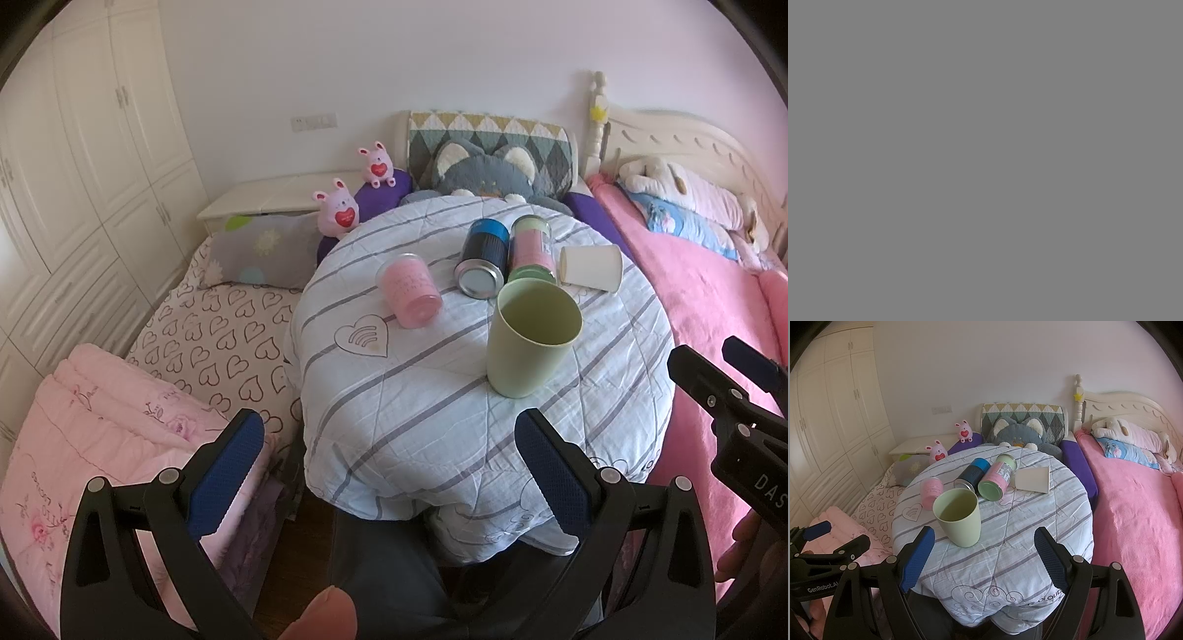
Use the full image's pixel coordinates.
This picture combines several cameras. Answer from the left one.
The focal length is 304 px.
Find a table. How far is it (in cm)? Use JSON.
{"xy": [443, 443], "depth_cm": 26.1}
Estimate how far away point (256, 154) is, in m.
1.410
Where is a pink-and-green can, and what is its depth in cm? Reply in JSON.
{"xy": [532, 254], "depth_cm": 34.2}
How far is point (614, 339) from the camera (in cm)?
31.0
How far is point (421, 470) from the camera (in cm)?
25.4
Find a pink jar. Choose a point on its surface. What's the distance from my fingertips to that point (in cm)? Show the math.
Where the fingertips would meet: at (387, 403), depth ~ 13.1 cm
Pink jar: at (412, 290), depth ~ 32.8 cm
Forward = object depth - fingertip depth = 32.8 - 13.1 = 19.7 cm
Right of the fingertips ~ 2.6 cm
Down from the fingertips ~ -7.1 cm
Distance = sqrt(forward**2 + right**2 + down**2) = sqrt(19.7**2 + 2.6**2 + (-7.1)**2) = 21.1 cm
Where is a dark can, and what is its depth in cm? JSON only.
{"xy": [486, 266], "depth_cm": 34.5}
